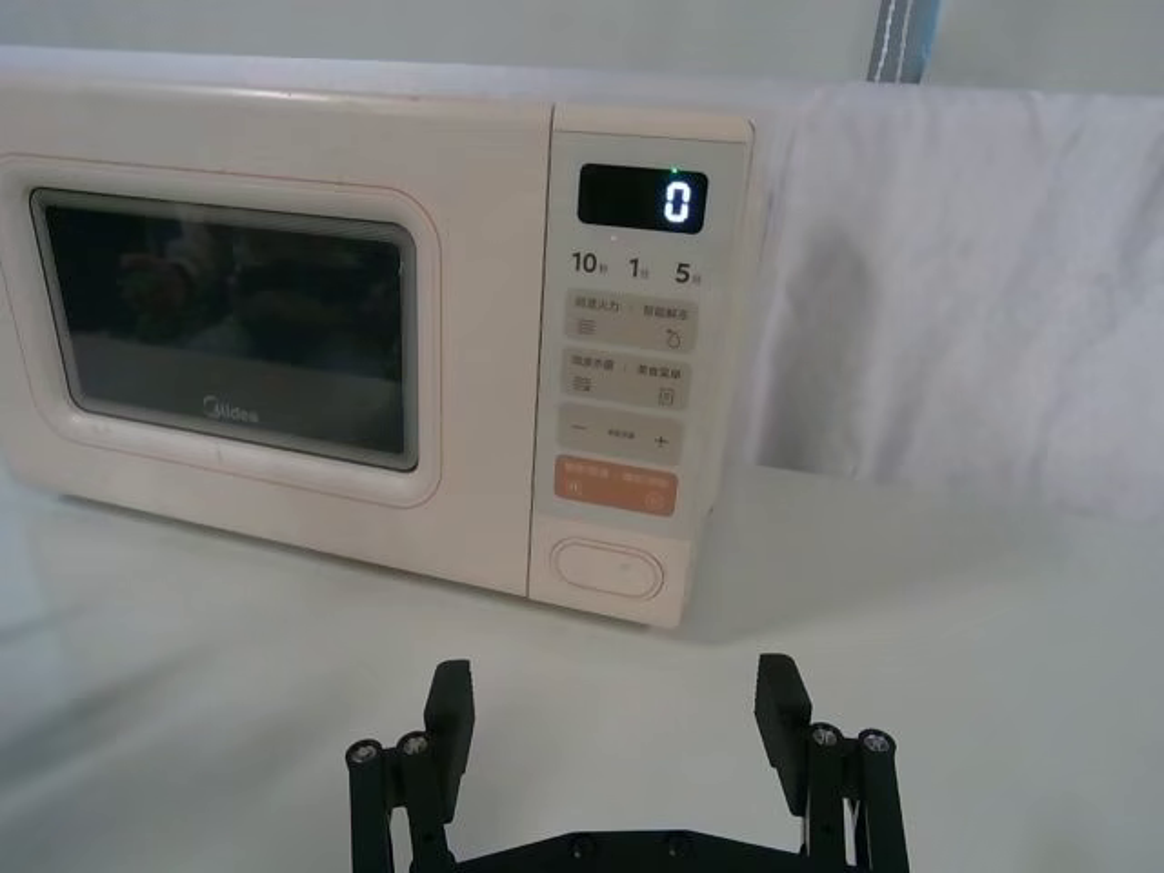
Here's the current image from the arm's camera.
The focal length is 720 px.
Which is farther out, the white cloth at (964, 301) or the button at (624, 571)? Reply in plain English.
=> Out of the white cloth at (964, 301) and the button at (624, 571), the one further from the camera is the white cloth.
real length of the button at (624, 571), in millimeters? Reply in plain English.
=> Measured end to end, the button at (624, 571) is approximately 58 mm.
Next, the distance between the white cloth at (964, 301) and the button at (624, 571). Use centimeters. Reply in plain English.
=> Going straight from the white cloth at (964, 301) to the button at (624, 571) covers 41.6 cm.
